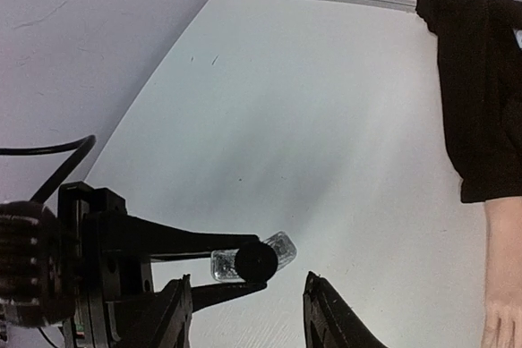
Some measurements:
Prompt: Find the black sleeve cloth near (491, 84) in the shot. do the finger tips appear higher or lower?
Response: Lower.

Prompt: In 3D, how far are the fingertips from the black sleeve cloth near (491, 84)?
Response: 14.6 inches.

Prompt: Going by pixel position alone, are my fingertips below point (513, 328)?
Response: No.

